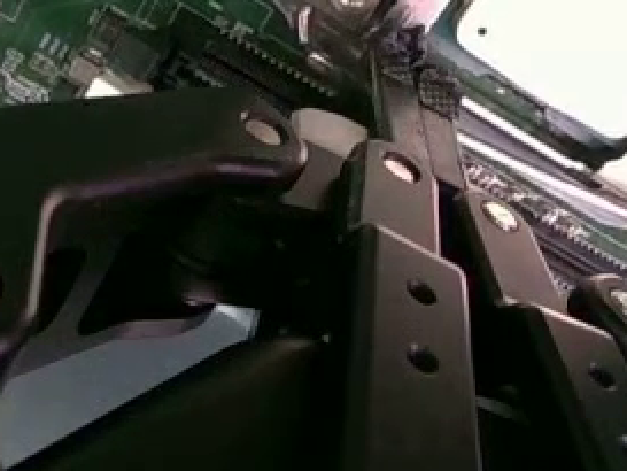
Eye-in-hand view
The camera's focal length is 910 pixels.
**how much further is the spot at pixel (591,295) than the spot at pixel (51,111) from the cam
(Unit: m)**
0.022 m

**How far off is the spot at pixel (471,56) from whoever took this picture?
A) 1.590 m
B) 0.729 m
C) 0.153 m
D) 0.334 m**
C) 0.153 m

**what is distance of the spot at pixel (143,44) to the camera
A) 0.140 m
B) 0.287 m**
A) 0.140 m

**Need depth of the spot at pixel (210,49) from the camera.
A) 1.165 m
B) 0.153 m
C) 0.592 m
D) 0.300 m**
B) 0.153 m

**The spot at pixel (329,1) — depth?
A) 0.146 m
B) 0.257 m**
A) 0.146 m

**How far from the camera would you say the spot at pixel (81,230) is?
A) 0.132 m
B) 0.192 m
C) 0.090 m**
C) 0.090 m

